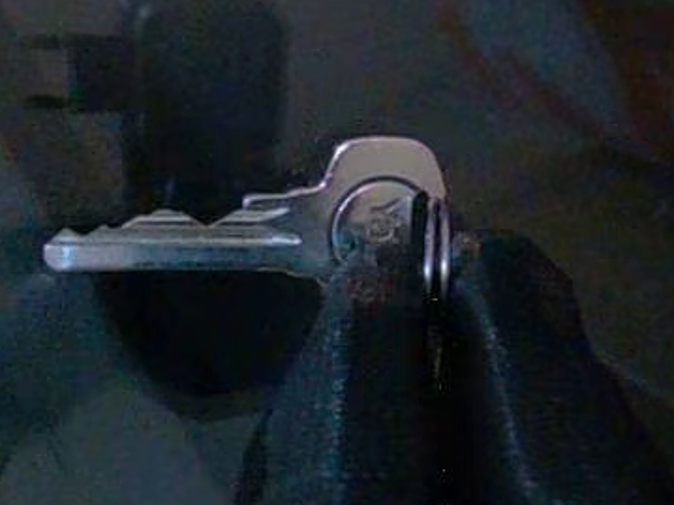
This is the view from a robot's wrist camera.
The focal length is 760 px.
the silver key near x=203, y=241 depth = 0.116 metres.
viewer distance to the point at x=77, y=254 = 0.110 metres.
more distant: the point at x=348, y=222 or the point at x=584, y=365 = The point at x=348, y=222.
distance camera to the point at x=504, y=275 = 0.080 metres.
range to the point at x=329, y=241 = 0.112 metres.
